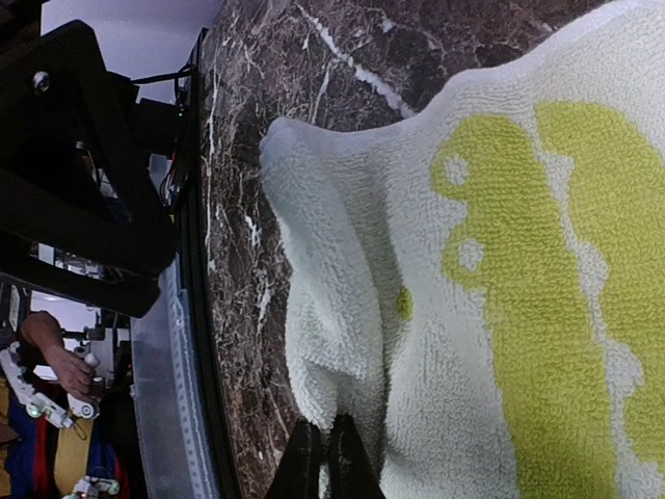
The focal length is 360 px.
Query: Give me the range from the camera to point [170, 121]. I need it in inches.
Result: 14.1
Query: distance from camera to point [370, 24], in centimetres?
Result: 14.1
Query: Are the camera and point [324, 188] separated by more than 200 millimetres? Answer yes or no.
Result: no
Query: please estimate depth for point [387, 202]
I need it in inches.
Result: 3.8
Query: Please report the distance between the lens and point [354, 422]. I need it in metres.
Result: 0.087
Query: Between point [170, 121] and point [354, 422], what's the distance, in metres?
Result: 0.378
